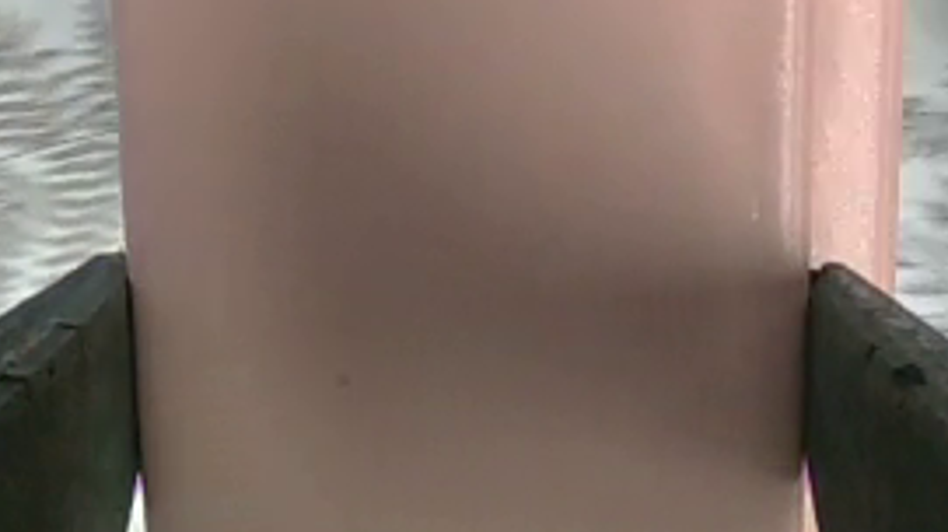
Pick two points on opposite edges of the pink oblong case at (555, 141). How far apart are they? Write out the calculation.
True size ≈ 8.5 cm
Opposite edges: (124, 141), (897, 141)
Size in the image = 897 − 124 = 773 px
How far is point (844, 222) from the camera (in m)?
0.151
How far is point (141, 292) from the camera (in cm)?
13.5
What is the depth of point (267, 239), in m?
0.132
